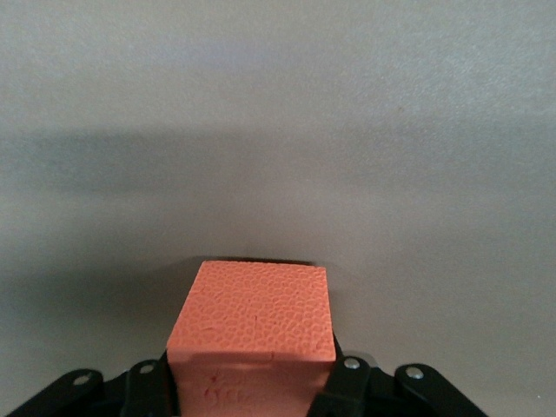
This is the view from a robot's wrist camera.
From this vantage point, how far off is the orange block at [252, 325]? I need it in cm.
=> 12.3 centimeters
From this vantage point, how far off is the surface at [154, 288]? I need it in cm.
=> 18.4 centimeters
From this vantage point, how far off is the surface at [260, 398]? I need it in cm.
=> 11.8 centimeters
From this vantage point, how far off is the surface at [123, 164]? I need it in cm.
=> 16.6 centimeters
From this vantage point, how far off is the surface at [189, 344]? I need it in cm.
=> 11.3 centimeters
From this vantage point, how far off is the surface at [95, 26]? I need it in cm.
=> 15.0 centimeters
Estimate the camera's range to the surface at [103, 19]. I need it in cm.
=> 14.9 centimeters
